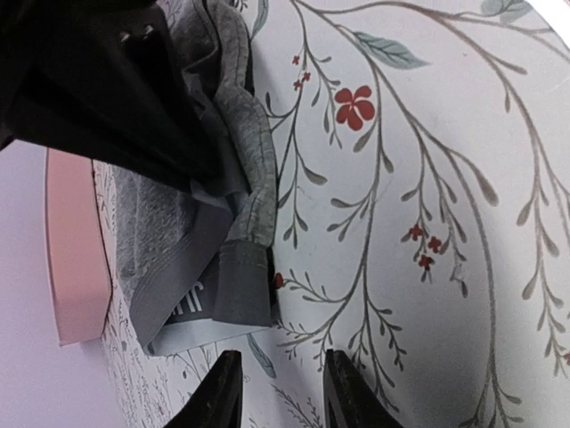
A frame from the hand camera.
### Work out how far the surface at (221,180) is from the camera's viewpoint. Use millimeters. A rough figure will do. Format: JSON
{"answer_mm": 120}

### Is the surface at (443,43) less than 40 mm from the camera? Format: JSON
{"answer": false}

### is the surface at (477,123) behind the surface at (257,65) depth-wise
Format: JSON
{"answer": false}

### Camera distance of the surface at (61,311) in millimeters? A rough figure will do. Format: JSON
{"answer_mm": 299}

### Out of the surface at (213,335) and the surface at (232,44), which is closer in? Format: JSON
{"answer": "surface at (232,44)"}

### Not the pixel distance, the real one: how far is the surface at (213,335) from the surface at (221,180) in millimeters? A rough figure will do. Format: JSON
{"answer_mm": 92}

